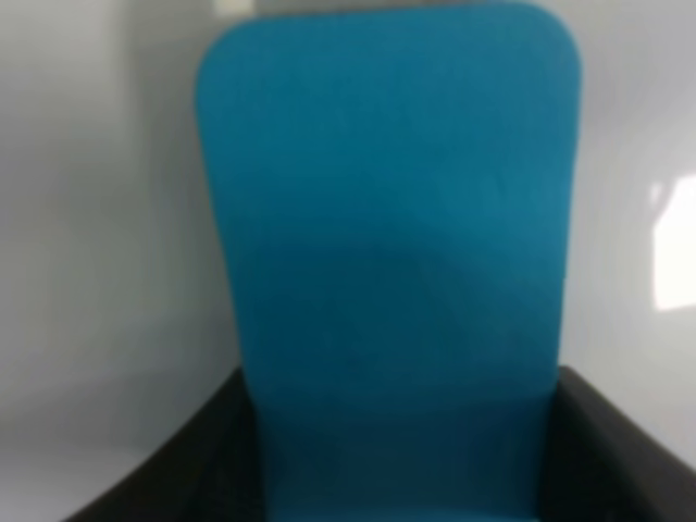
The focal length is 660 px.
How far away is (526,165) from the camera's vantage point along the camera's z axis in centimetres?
9.0

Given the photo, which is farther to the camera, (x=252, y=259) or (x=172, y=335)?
(x=172, y=335)

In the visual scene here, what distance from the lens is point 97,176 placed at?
0.113 m

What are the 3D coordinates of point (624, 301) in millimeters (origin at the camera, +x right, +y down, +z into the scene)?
(51, 8, 124)

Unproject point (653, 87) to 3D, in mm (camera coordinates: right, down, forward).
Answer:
(52, -29, 114)

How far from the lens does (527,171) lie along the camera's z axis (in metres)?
0.090

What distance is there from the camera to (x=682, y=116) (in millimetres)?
116

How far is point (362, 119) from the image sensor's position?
0.286ft

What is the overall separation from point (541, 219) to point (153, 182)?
64 mm

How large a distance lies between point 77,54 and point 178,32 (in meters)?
0.017

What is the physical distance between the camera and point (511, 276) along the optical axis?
3.75 inches

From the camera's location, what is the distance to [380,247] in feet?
0.307

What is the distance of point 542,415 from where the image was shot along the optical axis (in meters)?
0.103

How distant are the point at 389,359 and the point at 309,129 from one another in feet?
0.119

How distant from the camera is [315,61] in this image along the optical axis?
0.085 meters

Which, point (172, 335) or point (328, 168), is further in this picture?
point (172, 335)

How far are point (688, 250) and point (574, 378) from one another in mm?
39

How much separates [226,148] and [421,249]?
0.099 feet

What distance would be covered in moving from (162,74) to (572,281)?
3.16 inches

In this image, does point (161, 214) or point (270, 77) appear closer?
point (270, 77)

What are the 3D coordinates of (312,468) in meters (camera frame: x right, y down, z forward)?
(-0.005, 0.034, 0.106)
